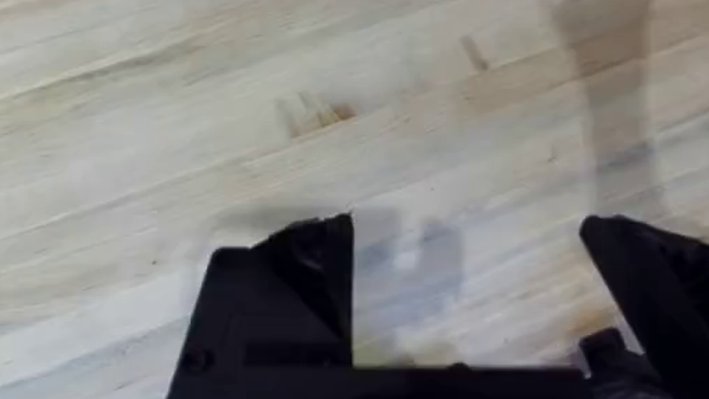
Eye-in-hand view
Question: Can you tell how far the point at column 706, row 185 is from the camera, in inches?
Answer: 23.3 in.

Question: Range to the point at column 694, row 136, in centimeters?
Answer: 59.5 cm.

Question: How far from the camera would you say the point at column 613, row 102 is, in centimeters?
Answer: 58.8 cm.

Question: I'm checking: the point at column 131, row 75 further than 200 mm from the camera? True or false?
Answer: True.

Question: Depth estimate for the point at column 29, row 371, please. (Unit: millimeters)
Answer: 503 mm.

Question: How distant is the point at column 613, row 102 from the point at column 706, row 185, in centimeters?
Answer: 14.6 cm.

